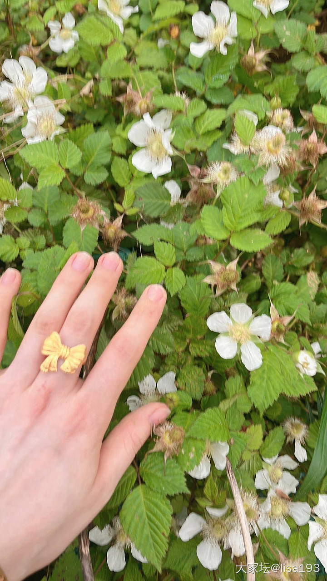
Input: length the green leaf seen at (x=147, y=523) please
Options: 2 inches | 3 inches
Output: 2 inches
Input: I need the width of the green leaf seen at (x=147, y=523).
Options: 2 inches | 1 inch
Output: 1 inch
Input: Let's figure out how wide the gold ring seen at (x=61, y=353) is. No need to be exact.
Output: 1 inch.
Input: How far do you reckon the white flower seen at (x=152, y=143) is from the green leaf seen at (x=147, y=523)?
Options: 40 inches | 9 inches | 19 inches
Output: 9 inches
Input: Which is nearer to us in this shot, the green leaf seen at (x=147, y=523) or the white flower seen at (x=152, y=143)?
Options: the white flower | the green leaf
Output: the green leaf
